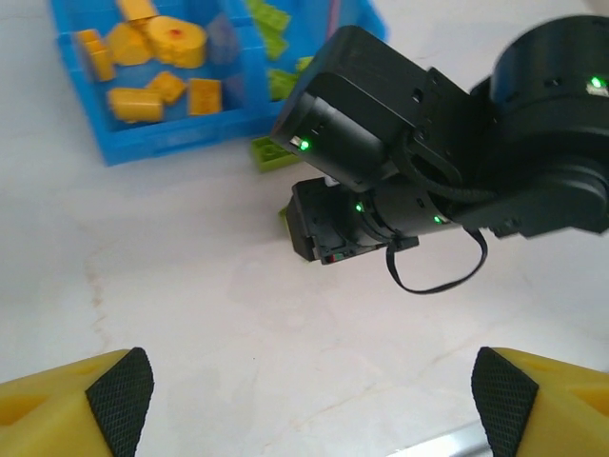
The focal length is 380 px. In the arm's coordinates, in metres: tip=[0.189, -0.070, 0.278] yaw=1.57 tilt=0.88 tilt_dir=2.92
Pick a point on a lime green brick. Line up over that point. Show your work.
Lime green brick: at (271, 157)
Where the gripper would land: (235, 381)
Gap right in the image: about 0.022 m
Gap up in the image: about 0.225 m
Image right, in the arm's axes = (cos(yaw), sin(yaw)) = (cos(1.57), sin(1.57)) = (0.001, 1.000)
Image up, in the arm's axes = (-sin(yaw), cos(yaw)) = (-1.000, 0.001)
Move = gap right * image right + gap up * image up = 0.022 * (0.001, 1.000) + 0.225 * (-1.000, 0.001) = (-0.225, 0.022) m
Goal = tip + move = (0.189, -0.070) + (-0.225, 0.022) = (-0.036, -0.048) m
Distance to move = sqrt((-0.225)^2 + 0.022^2) = 0.226 m
Lined up before moving (within 0.02 m)? 0.226 >= 0.02, so no
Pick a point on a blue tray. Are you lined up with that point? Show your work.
Blue tray: at (238, 62)
Where the gripper would land: (235, 381)
Gap right in the image: about -0.023 m
Gap up in the image: about 0.279 m
Image right, in the arm's axes = (cos(yaw), sin(yaw)) = (cos(1.57), sin(1.57)) = (0.001, 1.000)
Image up, in the arm's axes = (-sin(yaw), cos(yaw)) = (-1.000, 0.001)
Move = gap right * image right + gap up * image up = -0.023 * (0.001, 1.000) + 0.279 * (-1.000, 0.001) = (-0.279, -0.023) m
Goal = tip + move = (0.189, -0.070) + (-0.279, -0.023) = (-0.090, -0.093) m
Distance to move = sqrt((-0.279)^2 + (-0.023)^2) = 0.280 m
Lined up (within 0.02 m)? 0.280 >= 0.02, so no
